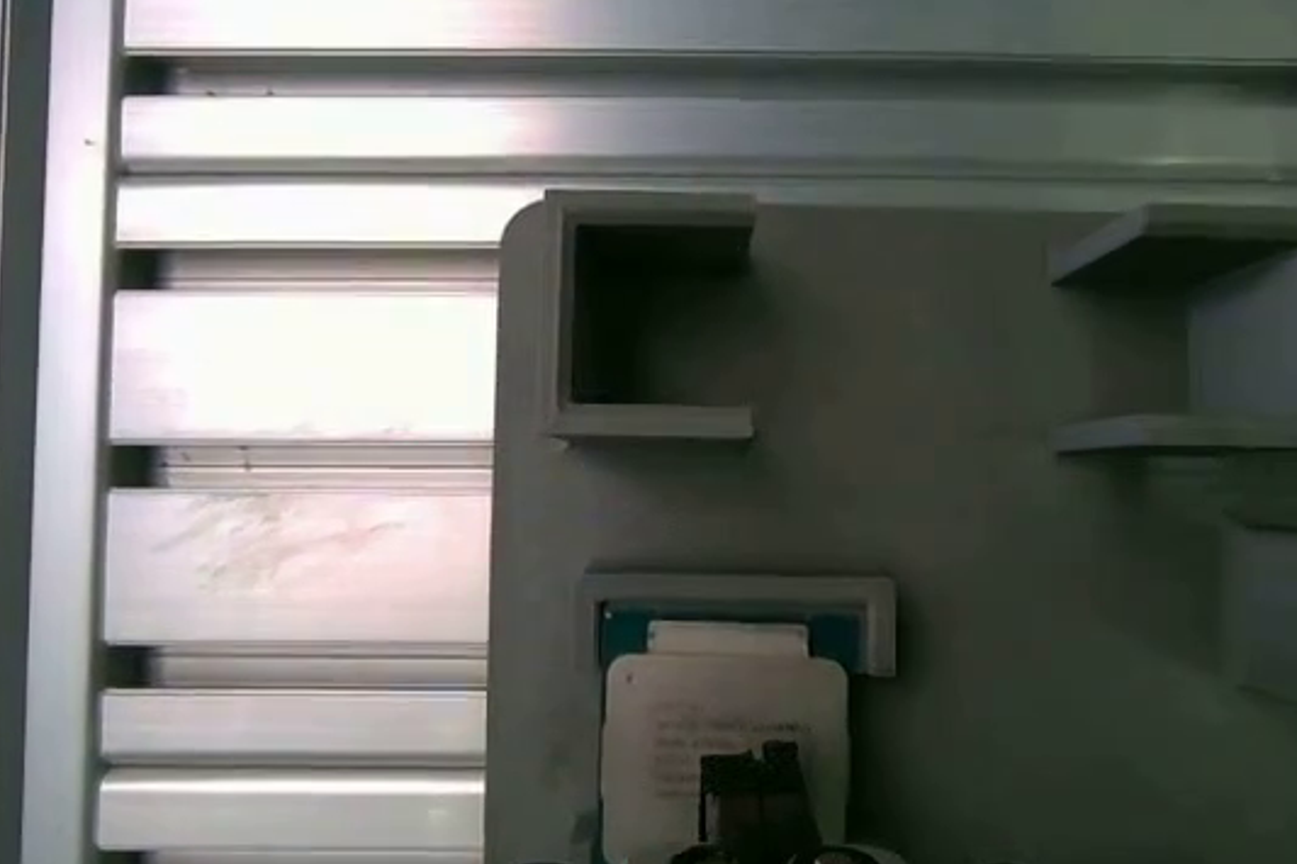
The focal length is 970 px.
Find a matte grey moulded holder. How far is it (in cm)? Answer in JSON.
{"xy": [1222, 303], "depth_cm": 17.5}
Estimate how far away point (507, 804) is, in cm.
18.1
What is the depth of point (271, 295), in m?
0.20
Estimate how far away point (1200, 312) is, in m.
0.18
